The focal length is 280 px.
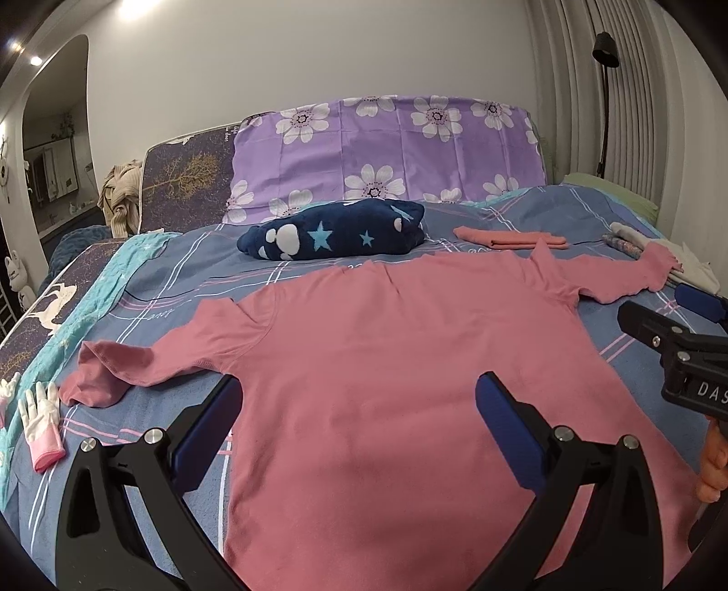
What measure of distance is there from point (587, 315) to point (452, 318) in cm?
19.4

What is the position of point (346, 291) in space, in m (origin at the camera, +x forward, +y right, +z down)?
(0.372, -0.020, -0.006)

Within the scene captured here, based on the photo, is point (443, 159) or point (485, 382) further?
point (443, 159)

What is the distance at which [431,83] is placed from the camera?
1.07 meters

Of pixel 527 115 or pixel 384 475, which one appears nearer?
pixel 384 475

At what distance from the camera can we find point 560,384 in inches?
8.26

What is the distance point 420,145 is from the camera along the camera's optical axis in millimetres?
1038

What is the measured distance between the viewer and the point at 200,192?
1.00 meters

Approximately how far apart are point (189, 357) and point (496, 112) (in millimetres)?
1498

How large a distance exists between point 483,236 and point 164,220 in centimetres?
123.0

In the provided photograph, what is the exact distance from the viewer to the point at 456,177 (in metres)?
1.05

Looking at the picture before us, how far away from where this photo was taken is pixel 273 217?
98.5 cm

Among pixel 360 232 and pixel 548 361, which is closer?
pixel 548 361

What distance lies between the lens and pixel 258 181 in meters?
1.02

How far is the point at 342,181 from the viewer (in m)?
1.04

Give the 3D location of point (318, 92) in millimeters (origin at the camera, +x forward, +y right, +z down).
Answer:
(1036, -200, -935)

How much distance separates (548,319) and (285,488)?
0.32 m

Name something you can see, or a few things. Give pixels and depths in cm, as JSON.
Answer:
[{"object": "shirt", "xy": [387, 363], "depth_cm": 25.9}, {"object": "bed", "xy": [523, 213], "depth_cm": 74.3}]
